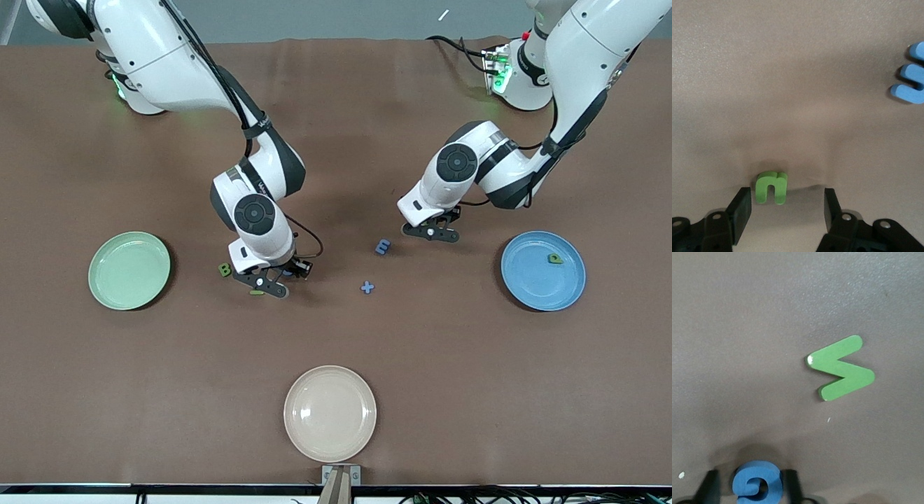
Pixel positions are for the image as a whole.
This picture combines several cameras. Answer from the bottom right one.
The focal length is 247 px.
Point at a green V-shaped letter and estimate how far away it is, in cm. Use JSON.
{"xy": [841, 368], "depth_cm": 13.7}
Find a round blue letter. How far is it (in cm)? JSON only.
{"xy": [757, 486], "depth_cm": 15.2}
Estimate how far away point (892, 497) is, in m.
0.16
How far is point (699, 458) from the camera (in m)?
0.16
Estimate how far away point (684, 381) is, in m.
0.15
